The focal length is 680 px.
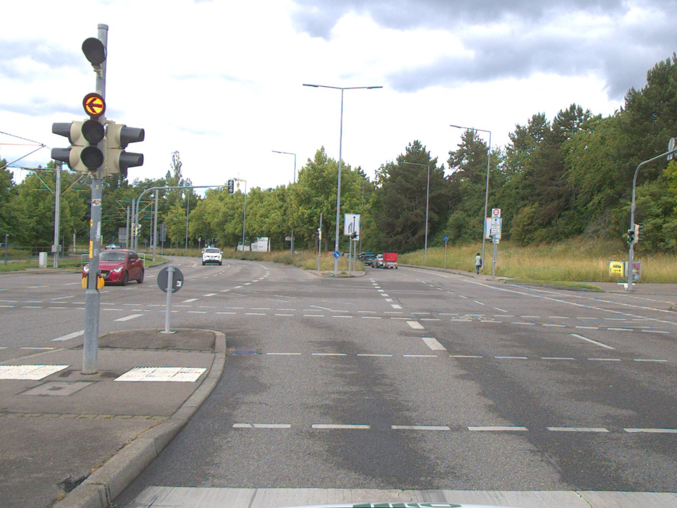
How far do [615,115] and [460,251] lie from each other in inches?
867

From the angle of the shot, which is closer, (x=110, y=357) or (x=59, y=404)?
(x=59, y=404)

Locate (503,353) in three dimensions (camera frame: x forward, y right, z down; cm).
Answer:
(1048, 255, 147)

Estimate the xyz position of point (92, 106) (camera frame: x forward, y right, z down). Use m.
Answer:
(7.74, -2.74, -1.56)

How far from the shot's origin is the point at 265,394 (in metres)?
7.42

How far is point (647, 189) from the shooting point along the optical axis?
1896 inches

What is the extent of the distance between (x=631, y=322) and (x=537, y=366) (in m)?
7.65

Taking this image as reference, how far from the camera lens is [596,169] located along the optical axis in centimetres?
5904

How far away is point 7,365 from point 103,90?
3530mm

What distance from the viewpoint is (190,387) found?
746 centimetres

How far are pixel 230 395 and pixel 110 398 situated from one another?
46.3 inches

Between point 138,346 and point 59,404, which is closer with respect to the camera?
point 59,404

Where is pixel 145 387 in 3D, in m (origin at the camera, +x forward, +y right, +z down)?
(7.51, -2.08, 1.38)

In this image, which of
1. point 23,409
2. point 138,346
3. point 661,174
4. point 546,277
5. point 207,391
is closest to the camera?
point 23,409

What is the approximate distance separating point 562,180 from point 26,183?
59366mm

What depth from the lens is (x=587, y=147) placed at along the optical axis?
196 ft

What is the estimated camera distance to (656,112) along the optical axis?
53.9 metres

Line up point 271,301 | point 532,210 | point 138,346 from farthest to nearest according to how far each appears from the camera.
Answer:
point 532,210
point 271,301
point 138,346

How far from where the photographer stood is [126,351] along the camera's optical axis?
1002 centimetres

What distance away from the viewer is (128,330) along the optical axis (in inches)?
498

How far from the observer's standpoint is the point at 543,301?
76.7 feet

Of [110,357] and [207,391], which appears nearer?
[207,391]

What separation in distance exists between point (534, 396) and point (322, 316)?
8979mm
